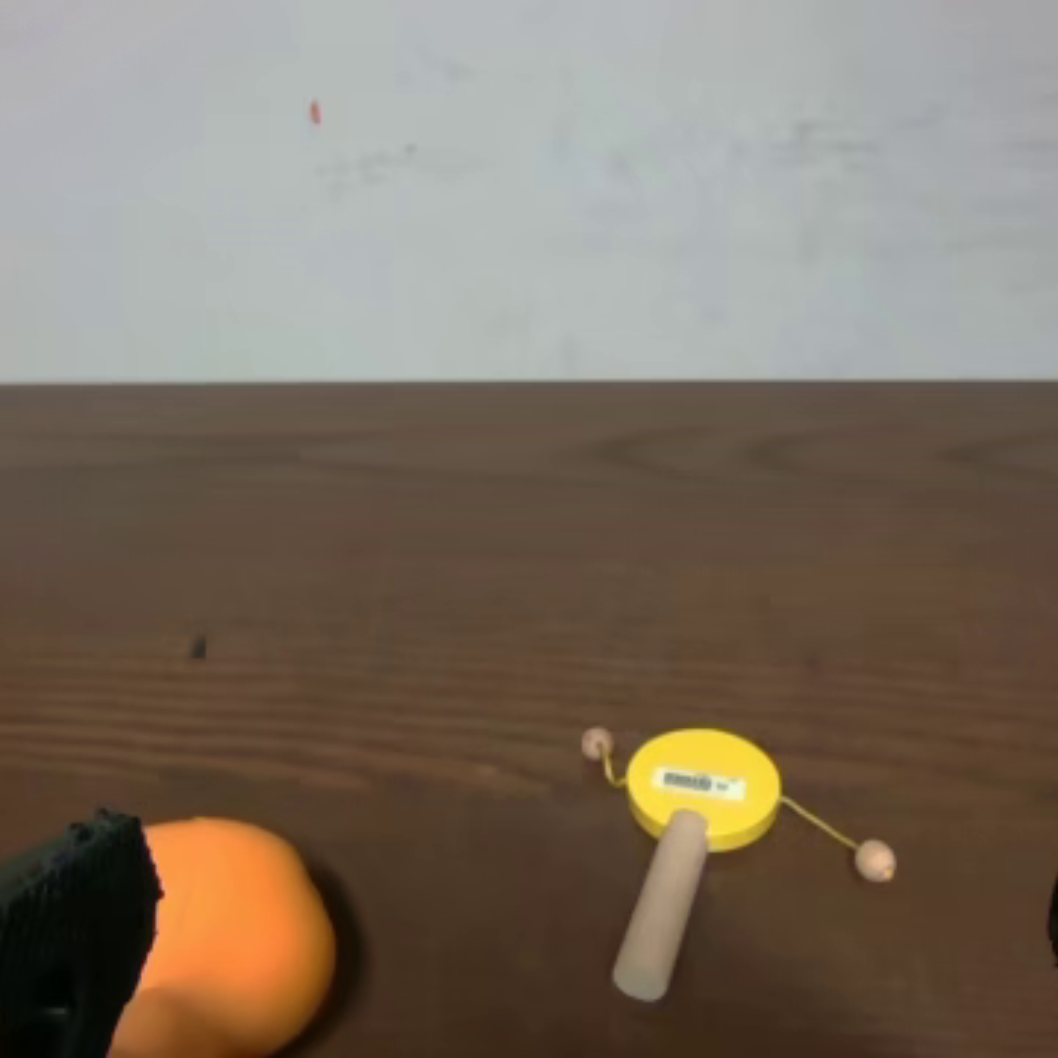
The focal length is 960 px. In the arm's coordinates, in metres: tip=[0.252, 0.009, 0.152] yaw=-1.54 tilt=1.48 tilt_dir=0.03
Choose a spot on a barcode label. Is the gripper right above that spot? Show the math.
Barcode label: pixel (677, 780)
Going straight down, the gripper lands: below the image
Error right in the image ≈ 0.026 m
Error up in the image ≈ 0.160 m
Image right, in the arm's axes = (cos(yaw), sin(yaw)) = (cos(-1.54), sin(-1.54)) = (0.031, -1.000)
Image up, in the arm's axes = (-sin(yaw), cos(yaw)) = (1.000, 0.031)
Move = error right * image right + error up * image up = 0.026 * (0.031, -1.000) + 0.160 * (1.000, 0.031) = (0.161, -0.021) m
Goal = tip + move = (0.252, 0.009) + (0.161, -0.021) = (0.413, -0.012) m
Length of the move = sqrt(0.161^2 + (-0.021)^2) = 0.162 m
Lined up (within 0.02 m)? 0.162 >= 0.02, so no
